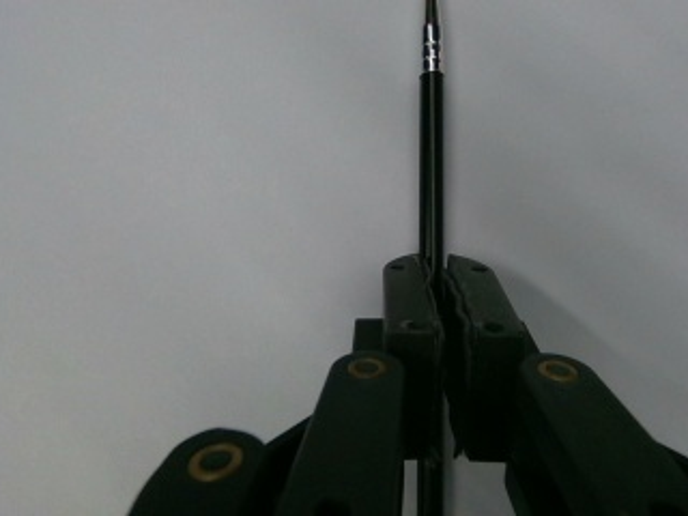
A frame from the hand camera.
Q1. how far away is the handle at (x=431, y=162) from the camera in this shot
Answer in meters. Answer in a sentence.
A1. From the viewpoint of this photo, the handle at (x=431, y=162) is 0.114 m away.

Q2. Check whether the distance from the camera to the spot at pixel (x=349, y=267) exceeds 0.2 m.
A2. nope

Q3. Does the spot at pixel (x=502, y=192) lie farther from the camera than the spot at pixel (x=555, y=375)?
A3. yep

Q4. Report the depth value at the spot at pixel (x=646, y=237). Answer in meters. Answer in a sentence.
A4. Relative to the camera, the spot at pixel (x=646, y=237) sits at a depth of 0.105 m.

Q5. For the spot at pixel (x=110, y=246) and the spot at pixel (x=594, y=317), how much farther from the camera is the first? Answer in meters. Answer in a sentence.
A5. The distance from the camera to the spot at pixel (x=110, y=246) exceeds that to the spot at pixel (x=594, y=317) by 0.021 m.

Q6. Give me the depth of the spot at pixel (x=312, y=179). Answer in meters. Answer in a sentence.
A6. The z-distance from the camera to the spot at pixel (x=312, y=179) is 0.120 m.

